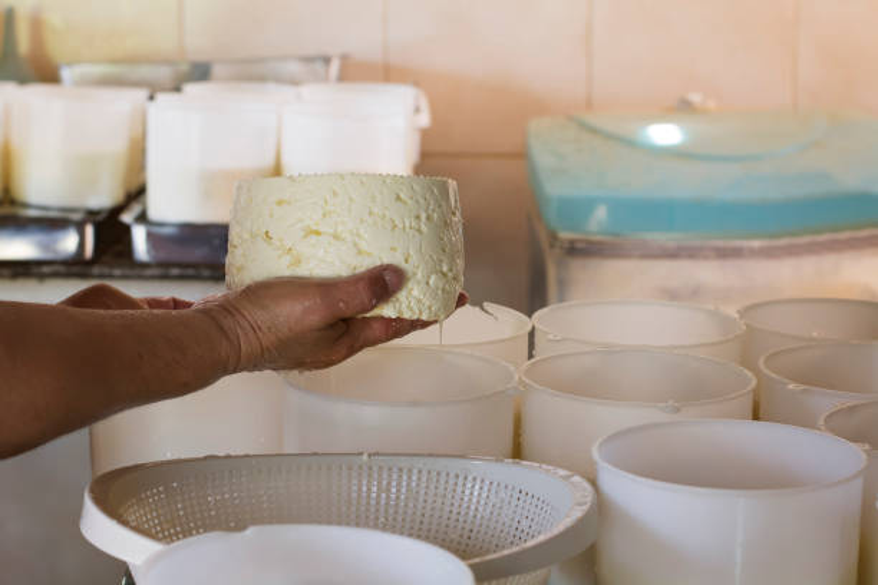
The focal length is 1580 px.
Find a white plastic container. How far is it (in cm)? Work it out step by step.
Location: (402, 406)
Opposite edges: (287, 409), (514, 400)
Size in pixels = sqrt((514 - 287)^2 + (409 - 400)^2) = 227 px
Actual size ≈ 16.0 cm
Depth = focal length * actual size / size in pixels = 1580 * 16.0 / 227 = 111.4 cm
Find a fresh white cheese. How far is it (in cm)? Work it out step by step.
Location: (352, 234)
Opposite edges: (231, 220), (461, 248)
Size in pixels = sqrt((461 - 231)^2 + (248 - 220)^2) = 232 px
Actual size ≈ 16.0 cm
Depth = focal length * actual size / size in pixels = 1580 * 16.0 / 232 = 109.0 cm
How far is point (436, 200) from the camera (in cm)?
111.5
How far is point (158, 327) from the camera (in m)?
1.01
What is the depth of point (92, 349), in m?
0.97
